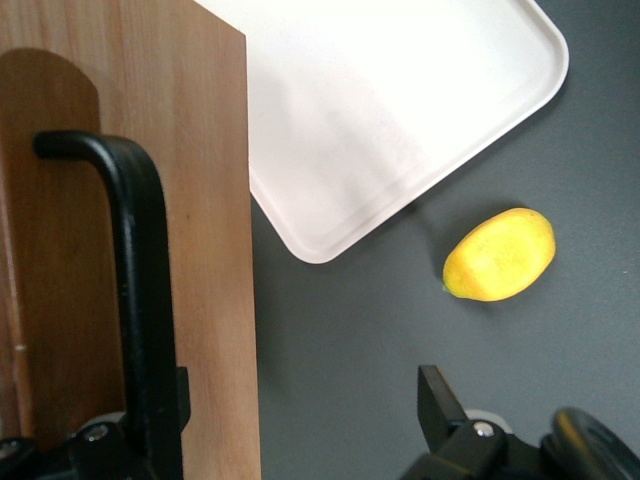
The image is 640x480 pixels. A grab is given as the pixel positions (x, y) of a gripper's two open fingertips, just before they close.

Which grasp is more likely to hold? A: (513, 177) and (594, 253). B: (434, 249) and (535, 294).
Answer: B

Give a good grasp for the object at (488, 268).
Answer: [[459, 221], [531, 291]]

